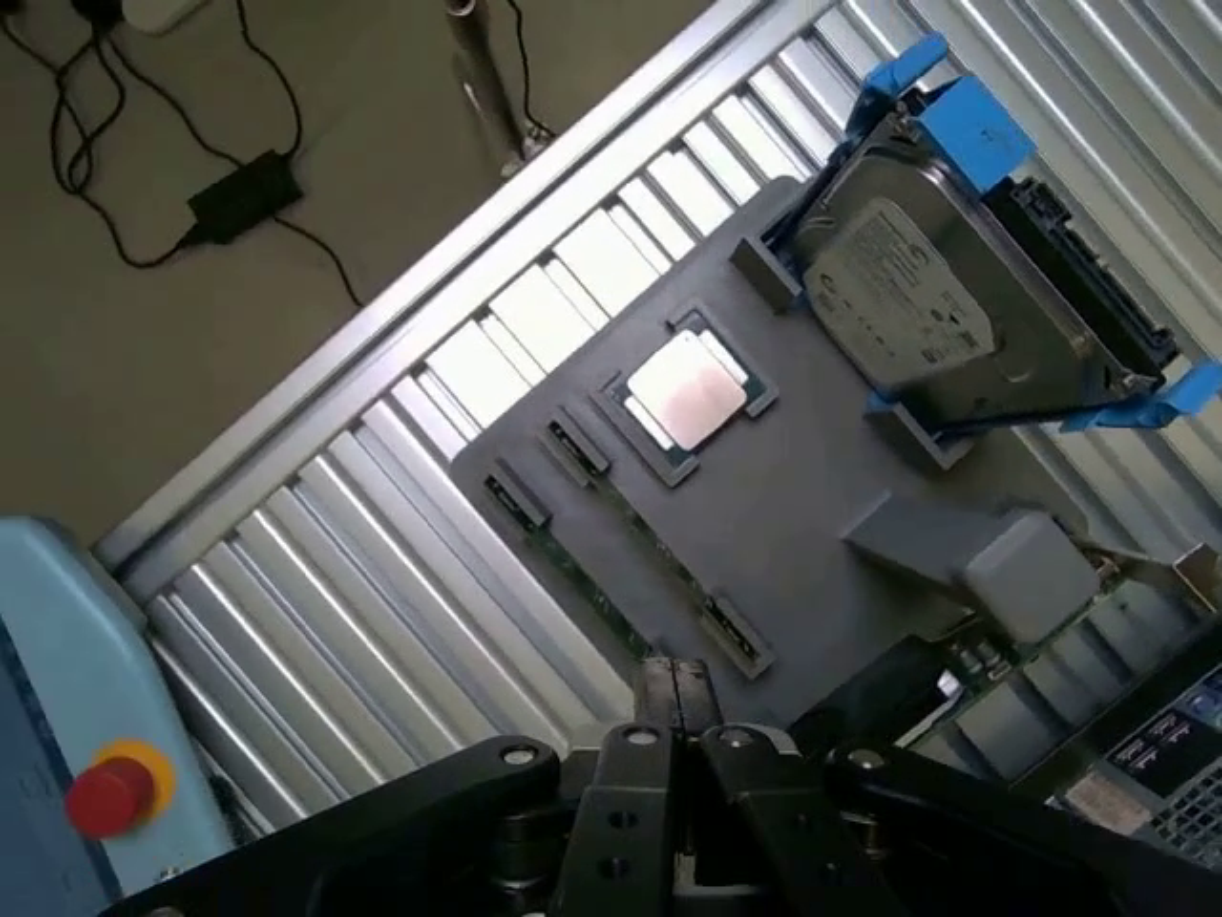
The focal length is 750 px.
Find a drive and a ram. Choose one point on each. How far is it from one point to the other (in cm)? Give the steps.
Drive: pixel (936, 308), depth ~ 24.1 cm
Ram: pixel (608, 591), depth ~ 34.6 cm
Offset in the image plane ~ 15.1 cm
Depth offset = 34.6 - 24.1 = 10.5 cm
Total distance = sqrt(offset in the image plane**2 + depth offset**2) = sqrt(15.1**2 + 10.5**2) = 18.4 cm
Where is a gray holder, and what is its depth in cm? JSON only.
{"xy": [802, 518], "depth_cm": 34.2}
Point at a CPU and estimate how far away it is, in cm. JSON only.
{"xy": [686, 392], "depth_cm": 32.9}
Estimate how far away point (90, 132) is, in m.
1.208
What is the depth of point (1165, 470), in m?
0.345
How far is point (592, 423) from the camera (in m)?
0.343
